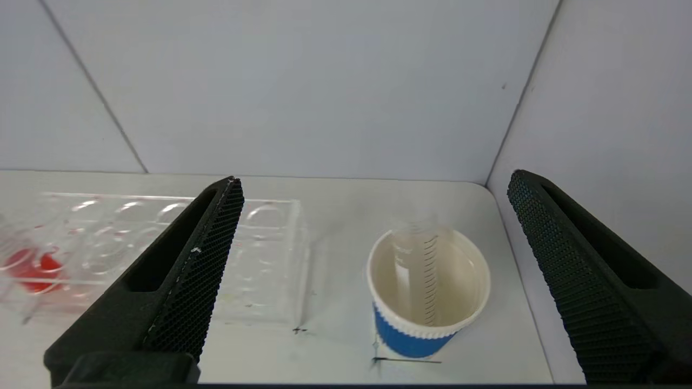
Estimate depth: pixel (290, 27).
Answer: I'd estimate 281 millimeters.
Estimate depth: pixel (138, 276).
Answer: I'd estimate 82 millimeters.
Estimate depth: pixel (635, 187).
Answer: I'd estimate 189 millimeters.
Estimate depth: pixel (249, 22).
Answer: I'd estimate 280 millimeters.
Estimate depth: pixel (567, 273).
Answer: I'd estimate 91 millimeters.
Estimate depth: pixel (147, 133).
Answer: I'd estimate 369 millimeters.
